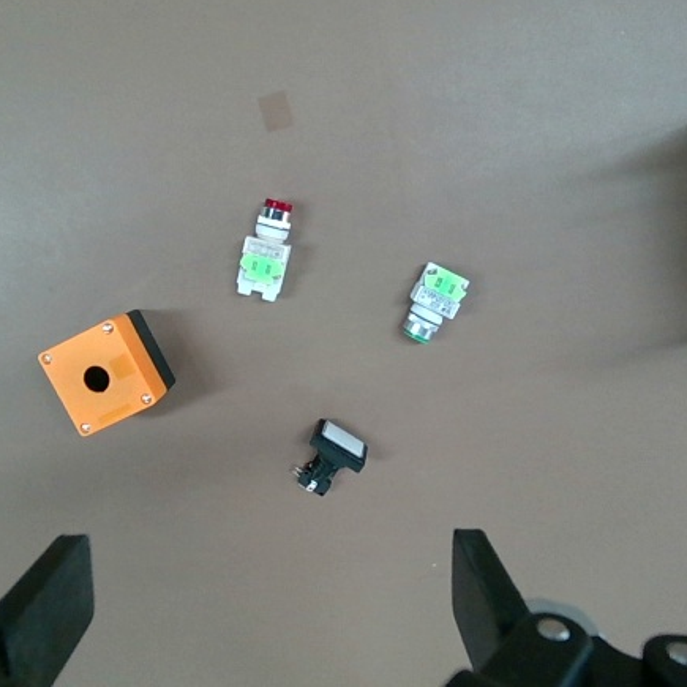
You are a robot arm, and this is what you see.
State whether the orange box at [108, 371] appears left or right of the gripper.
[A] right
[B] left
B
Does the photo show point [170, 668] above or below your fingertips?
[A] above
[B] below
B
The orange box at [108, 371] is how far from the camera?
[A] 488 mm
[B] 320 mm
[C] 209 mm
A
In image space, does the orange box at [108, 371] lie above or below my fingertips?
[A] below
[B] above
B
